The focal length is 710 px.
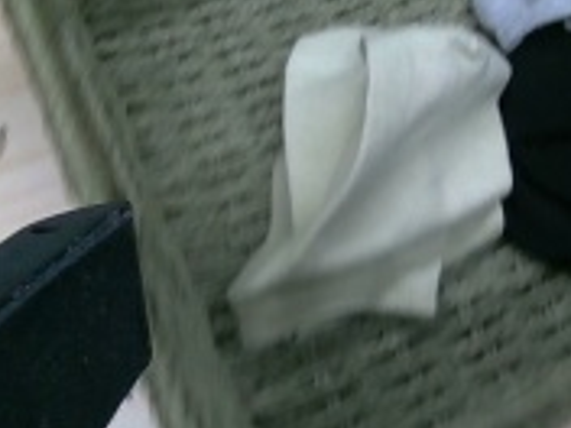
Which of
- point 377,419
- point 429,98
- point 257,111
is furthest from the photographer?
point 257,111

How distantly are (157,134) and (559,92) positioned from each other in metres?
0.159

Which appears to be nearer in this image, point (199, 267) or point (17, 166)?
point (199, 267)

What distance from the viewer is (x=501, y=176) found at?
0.252 metres

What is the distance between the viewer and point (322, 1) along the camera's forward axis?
1.024 feet

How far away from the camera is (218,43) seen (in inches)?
12.12

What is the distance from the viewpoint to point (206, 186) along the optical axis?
0.280m

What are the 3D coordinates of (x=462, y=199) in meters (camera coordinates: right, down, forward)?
(0.064, -0.005, 0.248)

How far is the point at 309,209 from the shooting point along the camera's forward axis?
24.5 centimetres

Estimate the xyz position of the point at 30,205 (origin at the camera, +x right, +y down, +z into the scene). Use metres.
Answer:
(-0.093, -0.003, 0.293)

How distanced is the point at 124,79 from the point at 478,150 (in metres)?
0.145

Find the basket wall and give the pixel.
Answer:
(193, 361)

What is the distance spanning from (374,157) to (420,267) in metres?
0.042

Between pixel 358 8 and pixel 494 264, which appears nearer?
pixel 494 264

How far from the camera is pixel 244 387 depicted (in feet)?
0.809

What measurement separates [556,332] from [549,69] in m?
0.106

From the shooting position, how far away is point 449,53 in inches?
10.47

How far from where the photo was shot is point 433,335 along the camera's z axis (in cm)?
24.5
